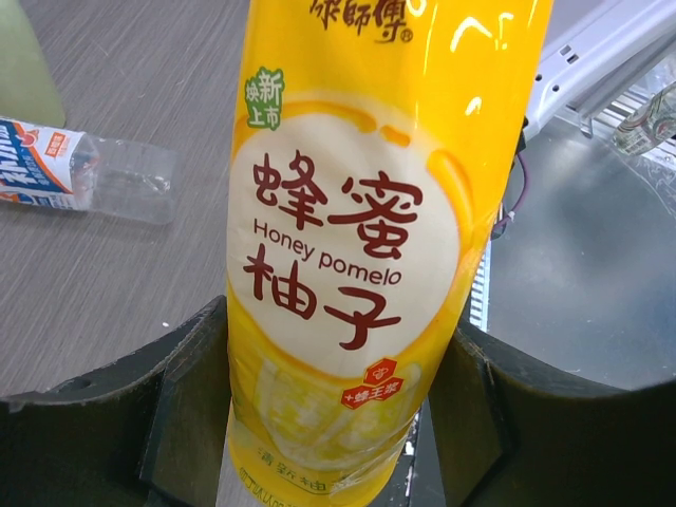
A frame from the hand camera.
Operator: how far is the surface at 531,348 from the surface at 661,262 in real life
[a] 305 mm
[b] 69 mm
[c] 114 mm
[d] 186 mm
Robot: [a] 305 mm
Operator: From the camera, how far is the surface at 531,348?
[a] 261 mm
[b] 470 mm
Robot: [b] 470 mm
Operator: Give the 3D distance separating the surface at 135,15 and the surface at 134,286.
[a] 901 mm
[b] 360 mm
[c] 1427 mm
[d] 569 mm
Robot: [b] 360 mm
Operator: Depth reading at the surface at 134,286?
[a] 369 mm
[b] 2221 mm
[c] 672 mm
[d] 1221 mm
Robot: [a] 369 mm
Operator: Does the camera see the surface at 135,15 from a shorter distance than the surface at 266,21?
[a] Yes
[b] No
Robot: [b] No
Operator: Estimate the camera's range to the surface at 661,262.
[a] 1250 mm
[b] 605 mm
[c] 292 mm
Robot: [b] 605 mm
Operator: camera to the surface at 261,244 distance pls
[a] 41 mm
[b] 89 mm
Robot: [b] 89 mm
Operator: Checking: how far is the surface at 261,244 from the surface at 266,21?
[a] 43 mm
[b] 76 mm
Robot: [a] 43 mm
